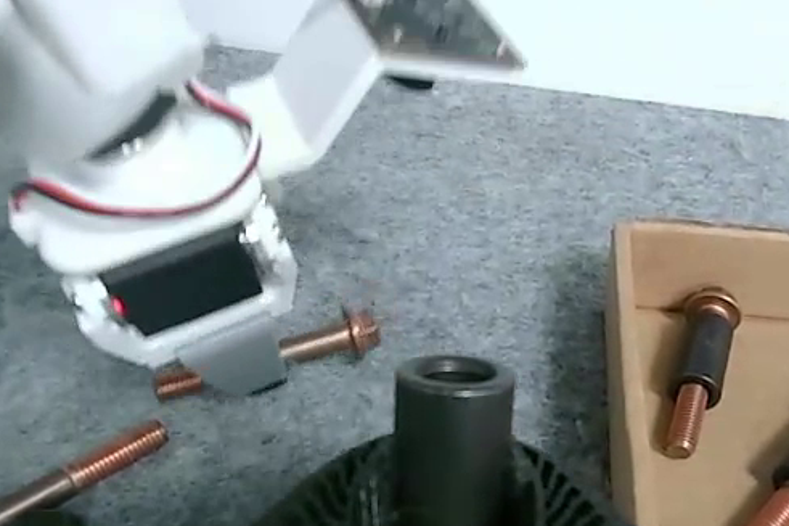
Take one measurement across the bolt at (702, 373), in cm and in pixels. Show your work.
True size ~ 1.6 cm
Edge pixels: (677, 370), (724, 377)
Apparent size = sqrt((724 - 677)**2 + (377 - 370)**2) = 48 px
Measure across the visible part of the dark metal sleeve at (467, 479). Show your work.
True size ~ 1.8 cm
Edge pixels: (395, 478), (507, 480)
Apparent size = sqrt((507 - 395)**2 + (480 - 478)**2) = 112 px
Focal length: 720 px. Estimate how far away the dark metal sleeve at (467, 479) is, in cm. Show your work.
Depth = focal length * true size / apparent size = 720 * 1.8 / 112 = 11.6 cm
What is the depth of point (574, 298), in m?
0.293
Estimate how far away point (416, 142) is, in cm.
37.2
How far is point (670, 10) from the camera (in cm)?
38.7
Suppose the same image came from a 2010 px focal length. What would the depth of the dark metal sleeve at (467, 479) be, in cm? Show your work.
Depth = focal length * true size / apparent size = 2010 * 1.8 / 112 = 32.3 cm
